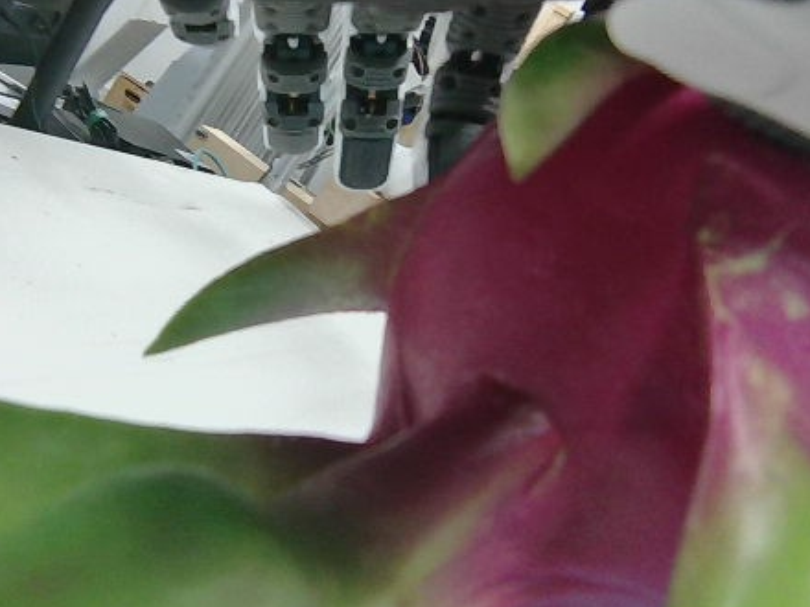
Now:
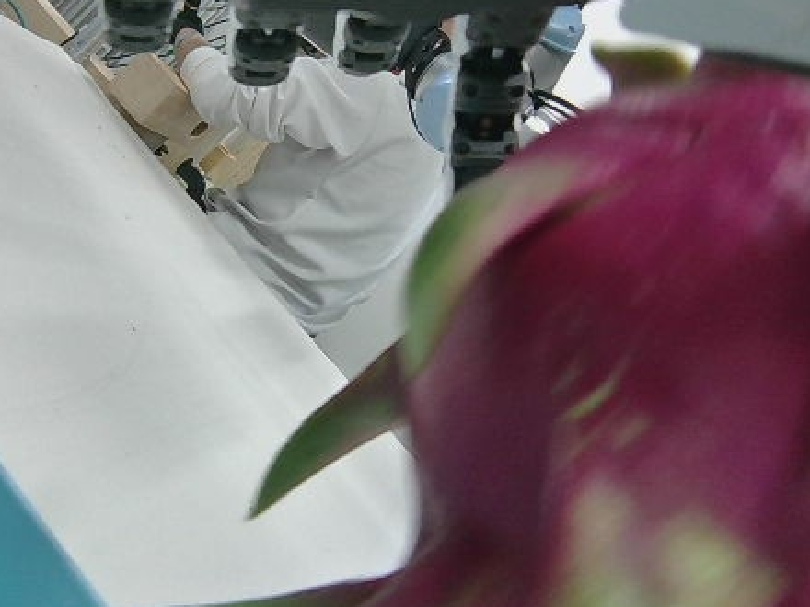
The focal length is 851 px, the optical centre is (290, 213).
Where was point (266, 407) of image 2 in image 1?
hidden
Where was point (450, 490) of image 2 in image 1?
on the gripper
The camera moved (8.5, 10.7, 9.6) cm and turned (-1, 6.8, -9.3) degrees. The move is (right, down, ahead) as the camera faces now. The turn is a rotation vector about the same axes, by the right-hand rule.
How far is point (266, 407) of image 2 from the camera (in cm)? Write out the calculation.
Match in image 1: hidden, so can't triangulate
Depth by eye ≈ 72.6 cm
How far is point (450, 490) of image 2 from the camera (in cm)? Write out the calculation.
Match in image 1: it moves with the camera, so can't triangulate
Depth by eye ≈ 10.7 cm
